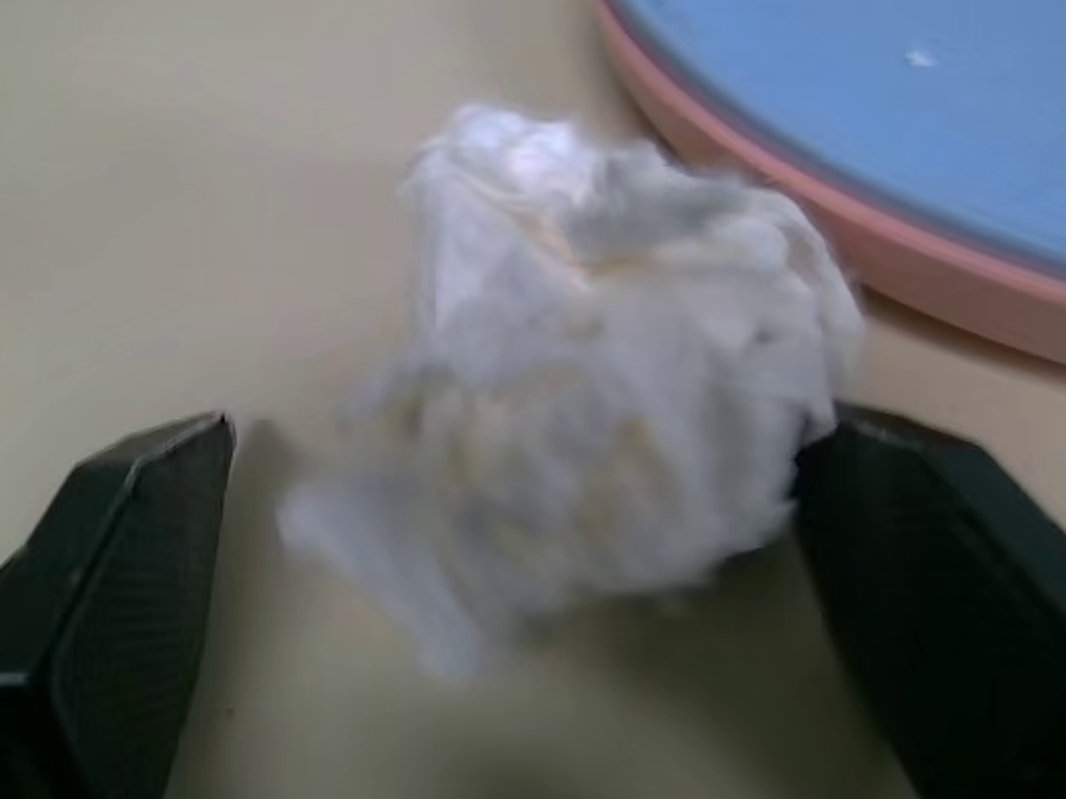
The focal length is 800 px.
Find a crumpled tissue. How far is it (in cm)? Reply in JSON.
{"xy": [597, 388], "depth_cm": 7.2}
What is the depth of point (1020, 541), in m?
0.061
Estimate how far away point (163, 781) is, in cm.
7.1
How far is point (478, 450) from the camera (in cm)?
7.6
